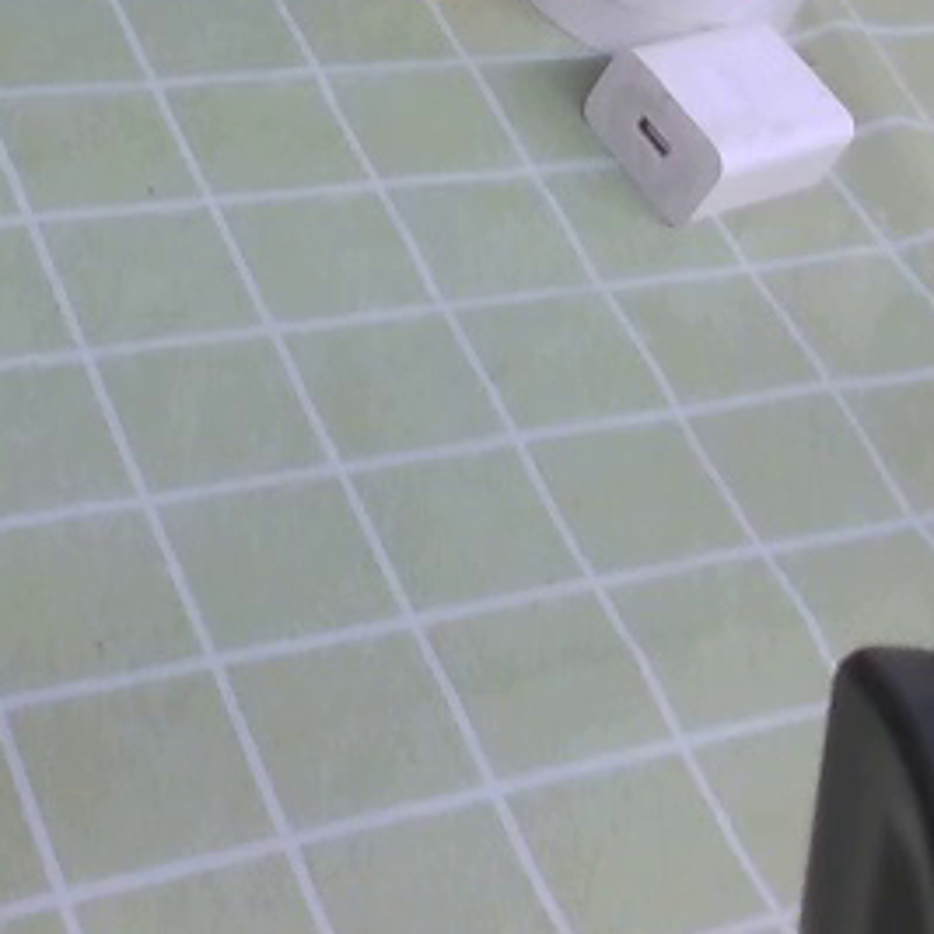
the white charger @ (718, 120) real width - 61 millimeters.
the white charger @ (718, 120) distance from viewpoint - 548 millimeters.
